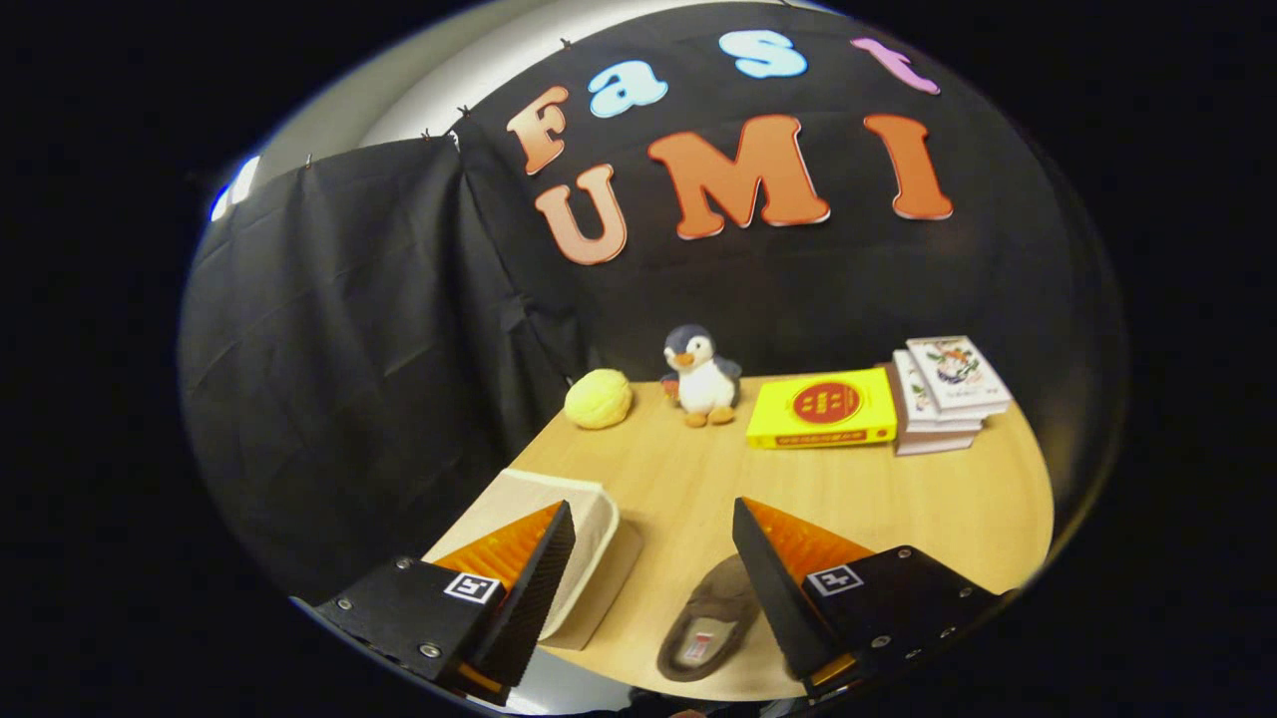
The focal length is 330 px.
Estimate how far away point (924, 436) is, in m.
0.385
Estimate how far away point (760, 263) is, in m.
0.717
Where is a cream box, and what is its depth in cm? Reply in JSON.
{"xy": [584, 538], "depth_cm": 31.0}
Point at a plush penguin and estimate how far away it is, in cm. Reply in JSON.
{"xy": [701, 376], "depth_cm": 67.7}
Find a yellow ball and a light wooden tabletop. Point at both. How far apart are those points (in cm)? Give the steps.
Yellow ball: pixel (600, 399), depth ≈ 75.9 cm
Light wooden tabletop: pixel (898, 509), depth ≈ 33.2 cm
Gap across the image ≈ 50.2 cm
Depth gap = 75.9 − 33.2 = 42.7 cm
Total distance = √(gap across the image² + depth gap²) = √(50.2² + 42.7²) = 65.9 cm
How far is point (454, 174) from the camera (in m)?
0.922
